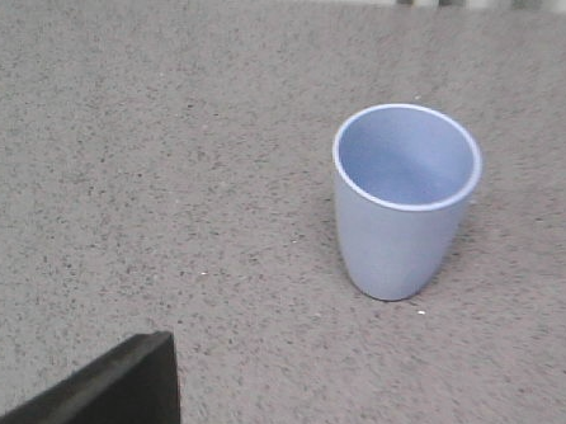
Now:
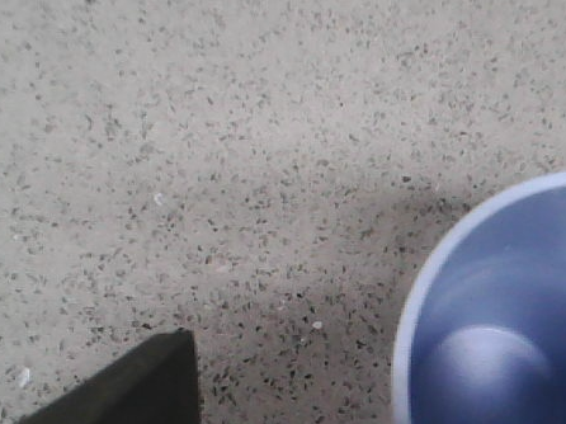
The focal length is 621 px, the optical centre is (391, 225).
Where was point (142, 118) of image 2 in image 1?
[215, 152]
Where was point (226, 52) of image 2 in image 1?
[257, 127]
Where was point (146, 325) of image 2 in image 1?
[215, 233]
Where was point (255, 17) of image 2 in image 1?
[272, 114]
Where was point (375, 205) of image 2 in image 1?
[331, 189]
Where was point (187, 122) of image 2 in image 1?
[237, 154]
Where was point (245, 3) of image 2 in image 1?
[267, 108]
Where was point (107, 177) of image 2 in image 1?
[197, 175]
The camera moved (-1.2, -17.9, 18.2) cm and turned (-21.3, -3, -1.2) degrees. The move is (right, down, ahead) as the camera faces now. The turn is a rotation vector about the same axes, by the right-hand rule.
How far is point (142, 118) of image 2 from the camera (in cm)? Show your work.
Match in image 1: (215, 152)
Lens distortion: small
With the camera's turn undone = (215, 152) rotated by (21.3, 3, 1.2) degrees = (235, -106)
Parallax in y = -106 - 118 = -224 px
Pixels from centre = -106 - 225 = -331 px
Depth = (focal length * move down - pixels from centre * move ahead) / parallax = (621 * (-17.9) - (-331) * 18.2) / (-224) = (-11115.9 - (-6024.2)) / (-224) = -5091.7 / (-224) = 22.7 cm
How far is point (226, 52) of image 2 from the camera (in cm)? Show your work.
Match in image 1: (257, 127)
Lens distortion: small
With the camera's turn undone = (257, 127) rotated by (21.3, 3, 1.2) degrees = (279, -138)
Parallax in y = -138 - 52 = -190 px
Pixels from centre = -138 - 225 = -363 px
Depth = (focal length * move down - pixels from centre * move ahead) / parallax = (621 * (-17.9) - (-363) * 18.2) / (-190) = (-11115.9 - (-6606.6)) / (-190) = -4509.3 / (-190) = 23.7 cm
